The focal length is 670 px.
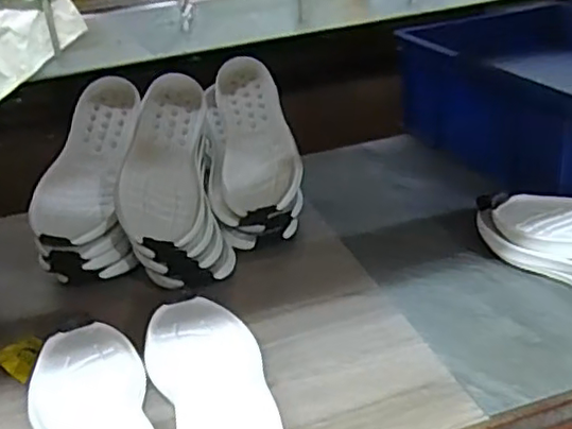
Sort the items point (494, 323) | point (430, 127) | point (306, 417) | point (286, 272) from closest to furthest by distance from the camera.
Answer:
point (306, 417) → point (494, 323) → point (286, 272) → point (430, 127)

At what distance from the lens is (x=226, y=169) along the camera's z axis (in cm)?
88.8

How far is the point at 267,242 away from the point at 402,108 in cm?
43.8

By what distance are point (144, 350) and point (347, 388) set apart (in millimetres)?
207

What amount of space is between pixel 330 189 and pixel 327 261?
0.196m

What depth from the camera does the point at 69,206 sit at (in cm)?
82.2

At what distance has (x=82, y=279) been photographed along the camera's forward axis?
792 millimetres

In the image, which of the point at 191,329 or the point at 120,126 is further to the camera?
the point at 120,126

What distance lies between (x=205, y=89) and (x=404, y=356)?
48.9cm

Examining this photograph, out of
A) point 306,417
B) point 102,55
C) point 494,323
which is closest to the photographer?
point 102,55

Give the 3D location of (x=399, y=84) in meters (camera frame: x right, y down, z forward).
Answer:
(0.192, -0.220, 1.139)

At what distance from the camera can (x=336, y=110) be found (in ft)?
3.810

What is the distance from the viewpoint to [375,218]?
925 millimetres

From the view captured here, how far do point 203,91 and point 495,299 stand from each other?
1.596 feet

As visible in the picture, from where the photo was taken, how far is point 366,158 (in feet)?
3.611

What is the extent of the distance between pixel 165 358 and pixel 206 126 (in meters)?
0.396

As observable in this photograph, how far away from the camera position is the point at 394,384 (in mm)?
634

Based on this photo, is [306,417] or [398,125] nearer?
[306,417]

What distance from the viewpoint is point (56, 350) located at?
67.3 cm

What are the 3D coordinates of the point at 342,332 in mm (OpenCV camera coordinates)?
(59, 123, 699)

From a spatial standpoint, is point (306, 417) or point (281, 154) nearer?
point (306, 417)

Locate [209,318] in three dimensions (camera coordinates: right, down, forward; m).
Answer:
(-0.081, 0.110, 0.712)

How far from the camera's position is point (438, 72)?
1.046 metres
